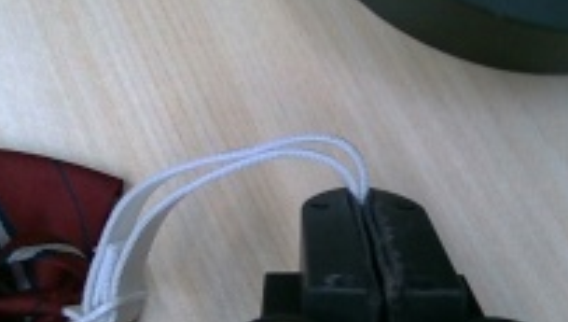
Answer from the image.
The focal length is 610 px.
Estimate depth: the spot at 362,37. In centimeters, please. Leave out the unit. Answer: 15.5
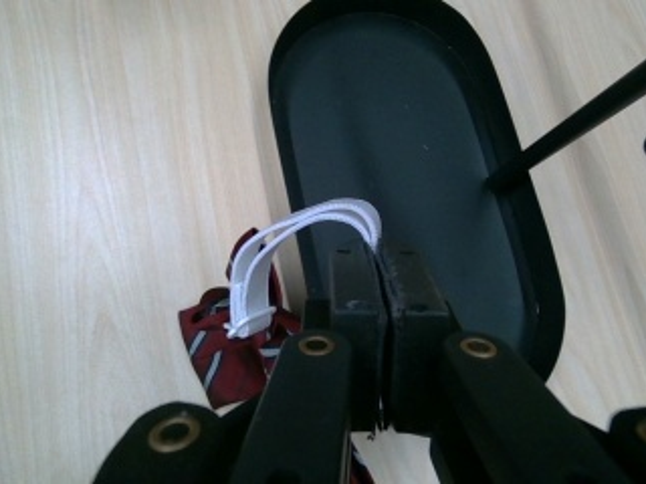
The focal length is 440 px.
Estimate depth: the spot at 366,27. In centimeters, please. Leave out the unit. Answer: 32.3
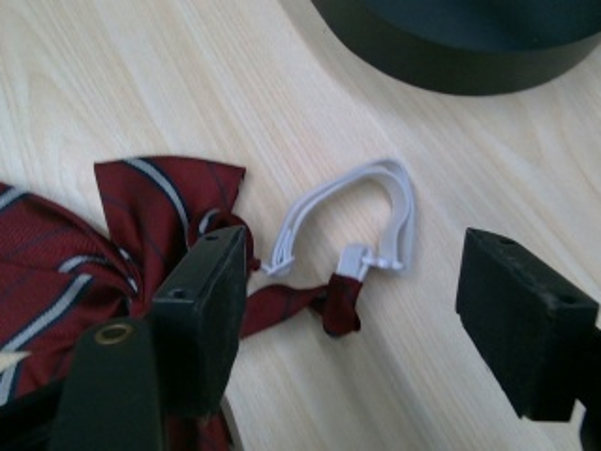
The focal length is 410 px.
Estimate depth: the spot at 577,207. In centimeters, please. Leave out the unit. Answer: 16.3
